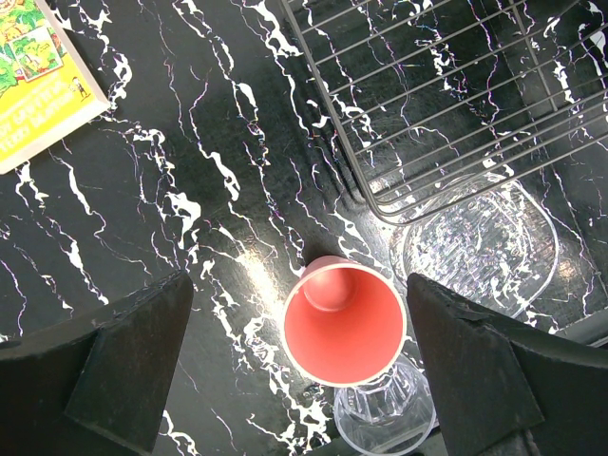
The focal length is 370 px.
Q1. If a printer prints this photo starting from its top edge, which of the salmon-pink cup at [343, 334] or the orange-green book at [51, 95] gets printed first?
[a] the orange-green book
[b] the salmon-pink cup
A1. a

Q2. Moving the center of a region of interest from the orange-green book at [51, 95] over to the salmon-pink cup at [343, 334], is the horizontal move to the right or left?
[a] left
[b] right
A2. b

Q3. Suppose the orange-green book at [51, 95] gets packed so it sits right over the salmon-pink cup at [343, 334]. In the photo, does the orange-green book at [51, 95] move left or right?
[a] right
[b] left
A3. a

